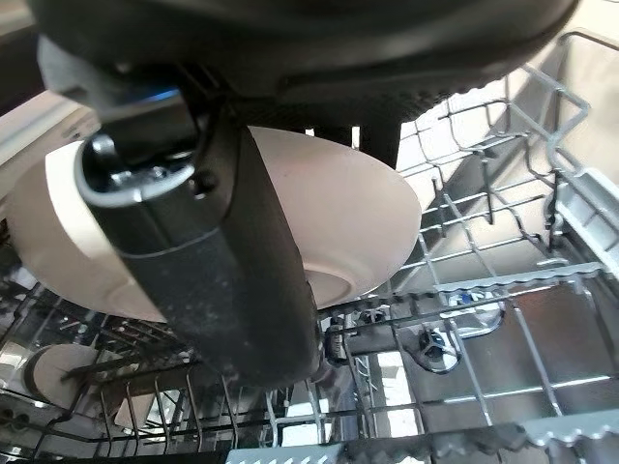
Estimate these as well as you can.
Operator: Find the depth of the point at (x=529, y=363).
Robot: It's roughly 136 mm from the lens.
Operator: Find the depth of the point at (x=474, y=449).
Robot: It's roughly 91 mm from the lens.
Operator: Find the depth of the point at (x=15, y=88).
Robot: It's roughly 139 mm from the lens.
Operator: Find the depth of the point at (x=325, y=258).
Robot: It's roughly 114 mm from the lens.
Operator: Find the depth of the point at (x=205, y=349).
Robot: It's roughly 84 mm from the lens.
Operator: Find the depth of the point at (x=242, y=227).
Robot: It's roughly 57 mm from the lens.
